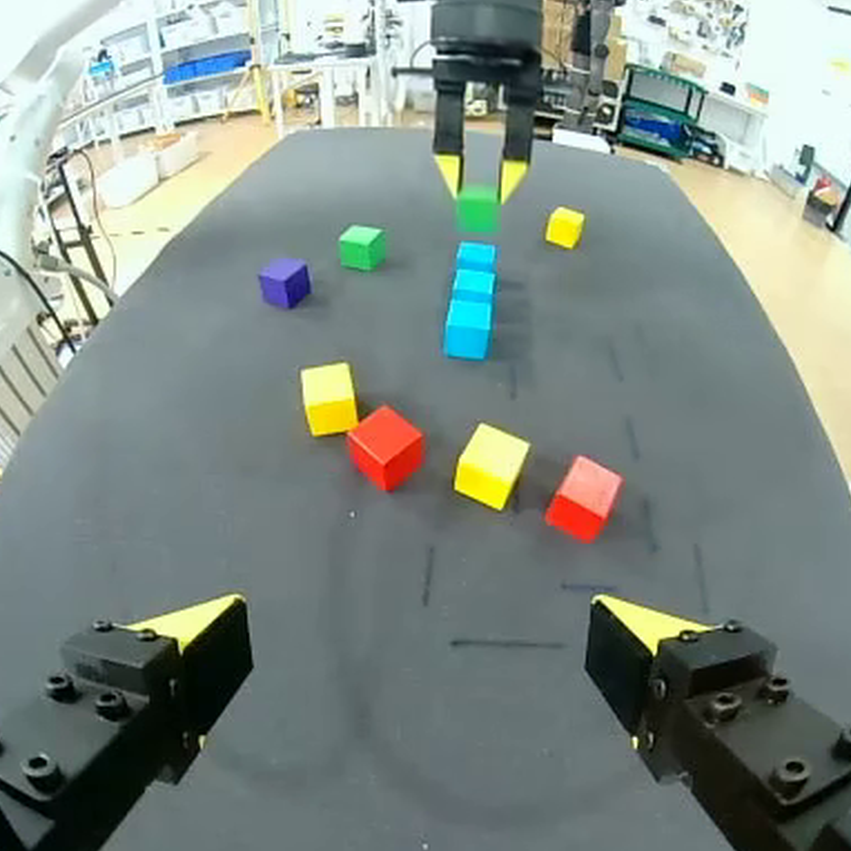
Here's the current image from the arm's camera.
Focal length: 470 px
To shift a zoomed-in viewing window from the red cube located at column 582, row 504 over to the green cube located at column 364, row 243, would the window move right or left? -> left
A robot computes the horizontal offset from the purple cube located at column 284, row 281 to the red cube located at column 582, row 504 in image pixels, with x increasing rightward. Is that offset negative or positive? -> positive
Seen from behind a backlit sign showing this photo, does the yellow cube located at column 493, row 460 appear to the left or right of the green cube located at column 364, row 243? -> left
One person says the yellow cube located at column 493, row 460 is left of the purple cube located at column 284, row 281 in the camera view; another says right. Which word did the correct person use: right or left? -> right
